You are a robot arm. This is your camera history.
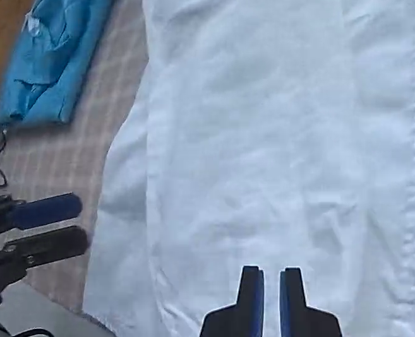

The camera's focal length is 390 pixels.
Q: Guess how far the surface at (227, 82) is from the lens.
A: 8.3 in
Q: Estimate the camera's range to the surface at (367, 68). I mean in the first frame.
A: 6.4 in
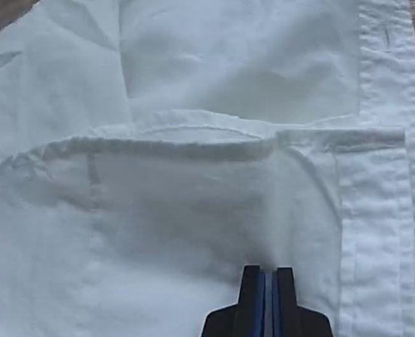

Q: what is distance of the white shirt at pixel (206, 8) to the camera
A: 6.6 in
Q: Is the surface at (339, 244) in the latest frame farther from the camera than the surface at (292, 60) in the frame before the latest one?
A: No
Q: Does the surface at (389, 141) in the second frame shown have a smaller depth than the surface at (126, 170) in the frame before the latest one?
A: Yes
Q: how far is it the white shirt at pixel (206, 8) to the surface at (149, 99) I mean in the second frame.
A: 2.0 in
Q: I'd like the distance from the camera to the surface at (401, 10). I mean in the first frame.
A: 6.1 in
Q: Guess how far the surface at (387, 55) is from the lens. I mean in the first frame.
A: 6.2 in
